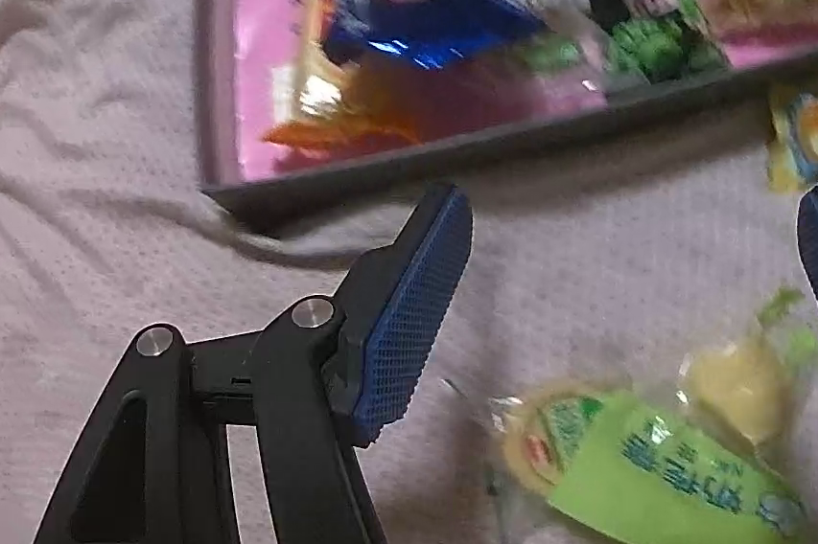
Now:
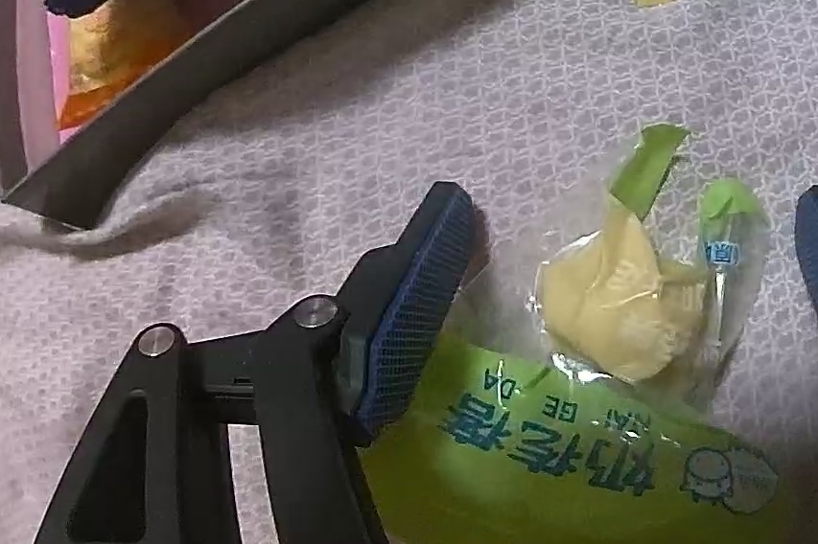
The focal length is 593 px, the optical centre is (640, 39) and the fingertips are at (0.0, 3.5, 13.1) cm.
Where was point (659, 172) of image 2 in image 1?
[773, 317]
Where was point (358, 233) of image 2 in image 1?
[545, 307]
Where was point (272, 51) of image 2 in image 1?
[504, 158]
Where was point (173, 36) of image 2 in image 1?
[414, 110]
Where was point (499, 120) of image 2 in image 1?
[666, 252]
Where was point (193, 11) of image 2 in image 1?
[436, 94]
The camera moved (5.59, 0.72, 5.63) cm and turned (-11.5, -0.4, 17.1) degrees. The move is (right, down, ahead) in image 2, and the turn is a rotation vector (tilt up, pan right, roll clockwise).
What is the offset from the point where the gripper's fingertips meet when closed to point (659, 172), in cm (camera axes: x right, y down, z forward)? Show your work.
Match in image 1: (773, 317)
Lens distortion: too large to triangulate
Depth ≈ 12.4 cm
Right of the camera = (x - centre x) × depth / focal length = (659 - 640) × 12.4 / 593 = 0.4 cm
Down from the camera = (y - centre y) × depth / focal length = (172 - 39) × 12.4 / 593 = 2.8 cm
Offset = (right, down, depth) - fingertips = (0.4, 2.8, 12.4) - (0.0, 3.5, 13.1) = (0.4, -0.7, -0.7) cm
Between the fingers? yes
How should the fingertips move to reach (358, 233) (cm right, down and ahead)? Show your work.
Match in image 1: (545, 307)
Lens distortion: too large to triangulate
Depth ≈ 11.6 cm
Right of the camera ≈ -6.3 cm
Down from the camera ≈ 4.3 cm
Offset = (right, down, depth) - fingertips = (-6.3, 4.3, 11.6) - (0.0, 3.5, 13.1) = (-6.3, 0.8, -1.5) cm
Between the fingers? no
